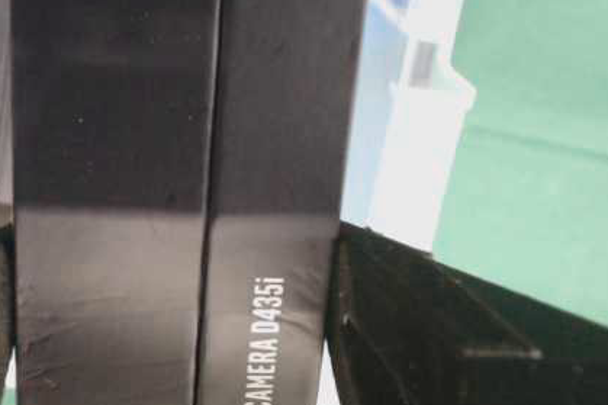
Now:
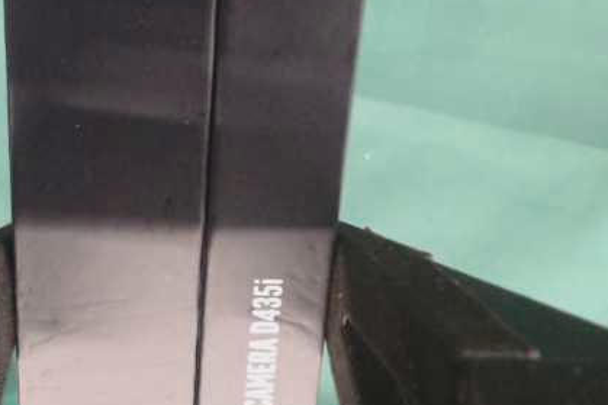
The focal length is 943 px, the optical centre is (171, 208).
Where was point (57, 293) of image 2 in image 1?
moved
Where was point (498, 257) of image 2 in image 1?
out of view
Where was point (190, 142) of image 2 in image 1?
moved
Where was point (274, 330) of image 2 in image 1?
moved
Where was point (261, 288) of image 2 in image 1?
moved
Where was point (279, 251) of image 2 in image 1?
moved
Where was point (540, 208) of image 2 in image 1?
out of view
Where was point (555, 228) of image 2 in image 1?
out of view
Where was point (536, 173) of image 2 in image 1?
out of view
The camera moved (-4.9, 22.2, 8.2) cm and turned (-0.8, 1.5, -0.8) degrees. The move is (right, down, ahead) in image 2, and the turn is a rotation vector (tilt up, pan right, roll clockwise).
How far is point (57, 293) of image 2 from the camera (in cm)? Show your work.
Match in image 1: it moved, so can't triangulate
Depth by eye ~ 14.4 cm
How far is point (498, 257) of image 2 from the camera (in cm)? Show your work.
Match in image 1: out of view, so can't triangulate
Depth by eye ~ 48.8 cm
